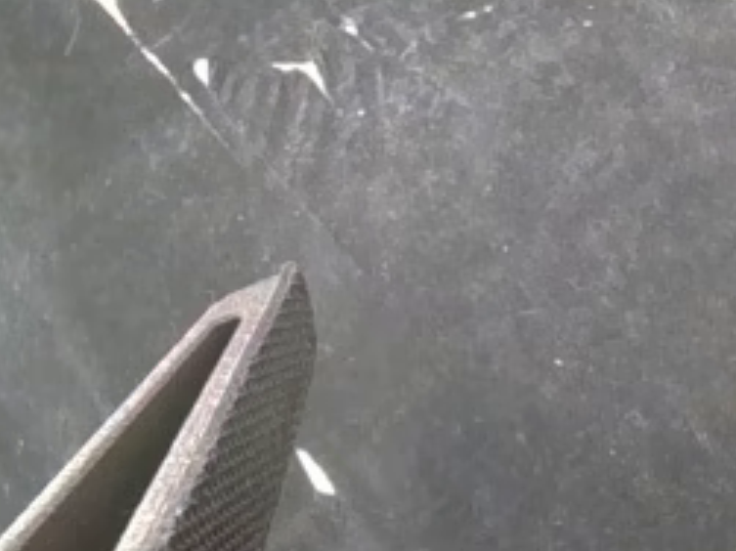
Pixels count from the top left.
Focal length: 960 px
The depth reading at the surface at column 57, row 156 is 14.8 in.
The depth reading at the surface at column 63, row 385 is 13.5 in.
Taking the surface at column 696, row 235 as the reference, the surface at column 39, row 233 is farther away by 4.9 in.
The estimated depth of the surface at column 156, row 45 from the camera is 14.5 in.
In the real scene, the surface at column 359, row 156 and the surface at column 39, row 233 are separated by 5.0 in, point to point.
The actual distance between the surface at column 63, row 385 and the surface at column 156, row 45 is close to 4.8 in.
